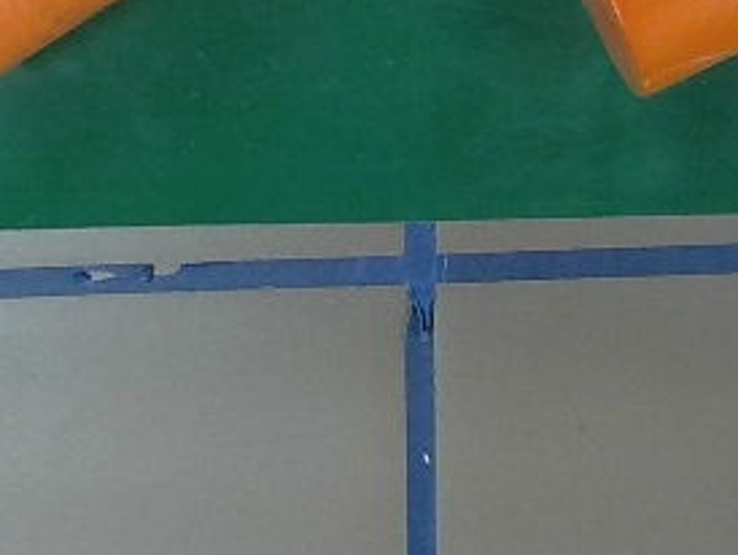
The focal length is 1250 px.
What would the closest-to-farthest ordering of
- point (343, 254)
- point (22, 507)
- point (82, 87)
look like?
point (82, 87), point (343, 254), point (22, 507)

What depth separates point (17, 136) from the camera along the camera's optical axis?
0.33 meters

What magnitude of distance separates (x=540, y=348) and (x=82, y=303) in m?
0.15

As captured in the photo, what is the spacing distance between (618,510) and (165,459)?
157 mm

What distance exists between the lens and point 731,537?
440mm

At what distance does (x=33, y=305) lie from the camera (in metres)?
0.41

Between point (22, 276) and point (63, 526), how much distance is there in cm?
9.2

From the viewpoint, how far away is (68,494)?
43.3cm

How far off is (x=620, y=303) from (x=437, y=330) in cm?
6.1

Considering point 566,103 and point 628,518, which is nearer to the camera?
point 566,103

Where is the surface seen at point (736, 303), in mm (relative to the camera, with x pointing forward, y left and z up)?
(413, -121, -8)

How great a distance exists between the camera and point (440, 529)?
0.44 meters

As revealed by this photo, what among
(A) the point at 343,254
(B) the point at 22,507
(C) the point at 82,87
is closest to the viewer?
(C) the point at 82,87

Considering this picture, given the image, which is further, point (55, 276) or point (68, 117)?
point (55, 276)

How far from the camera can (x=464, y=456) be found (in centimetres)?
42.9

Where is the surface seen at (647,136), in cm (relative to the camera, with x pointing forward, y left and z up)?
(33.0, -7.4, 3.7)

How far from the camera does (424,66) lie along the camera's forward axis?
1.067 feet

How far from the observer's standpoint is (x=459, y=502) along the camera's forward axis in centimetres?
43.5

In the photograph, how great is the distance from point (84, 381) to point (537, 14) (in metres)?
0.20

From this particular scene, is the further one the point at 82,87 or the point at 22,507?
the point at 22,507

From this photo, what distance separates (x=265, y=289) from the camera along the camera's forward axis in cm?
41.0

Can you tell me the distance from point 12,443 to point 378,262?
0.14 metres

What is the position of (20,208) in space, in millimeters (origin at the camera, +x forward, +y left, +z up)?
(335, 93, 18)
